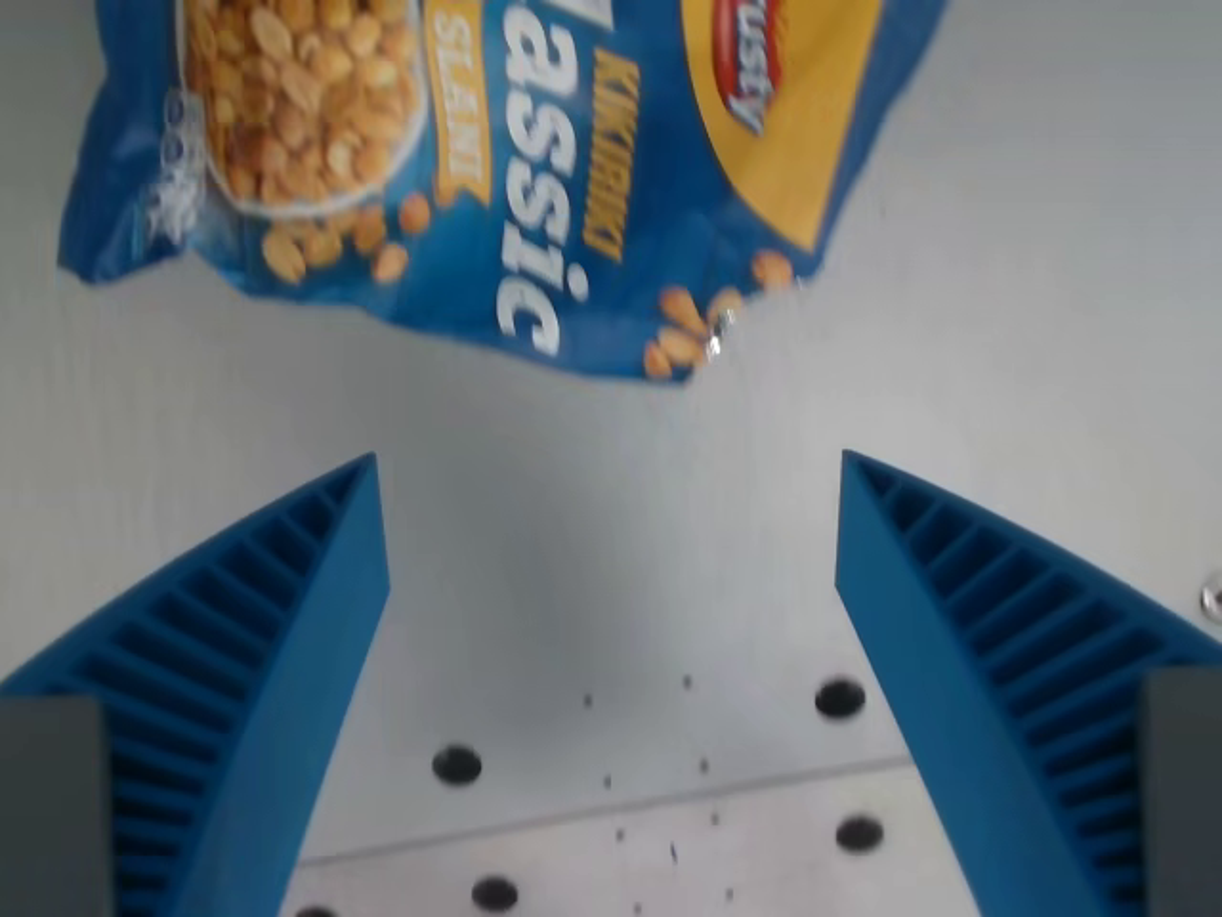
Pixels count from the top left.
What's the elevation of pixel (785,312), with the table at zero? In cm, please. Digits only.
0.0
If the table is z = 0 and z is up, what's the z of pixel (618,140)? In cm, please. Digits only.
2.0
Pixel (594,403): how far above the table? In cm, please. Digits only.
0.0
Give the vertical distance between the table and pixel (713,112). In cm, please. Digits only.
2.8
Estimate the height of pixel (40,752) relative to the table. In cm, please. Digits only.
26.9
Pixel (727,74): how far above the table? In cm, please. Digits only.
2.8
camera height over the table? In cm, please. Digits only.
34.4
